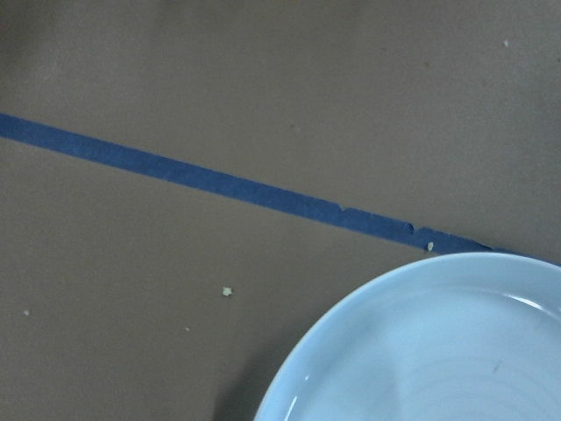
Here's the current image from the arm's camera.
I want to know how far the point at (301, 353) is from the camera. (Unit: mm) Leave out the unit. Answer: 148
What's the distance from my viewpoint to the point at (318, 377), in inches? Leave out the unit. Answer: 6.0
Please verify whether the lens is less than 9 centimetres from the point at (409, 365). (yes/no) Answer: No
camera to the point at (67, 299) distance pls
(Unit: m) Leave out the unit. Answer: 0.158
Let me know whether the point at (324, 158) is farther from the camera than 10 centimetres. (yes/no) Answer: Yes
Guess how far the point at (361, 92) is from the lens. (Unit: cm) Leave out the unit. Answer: 18.3
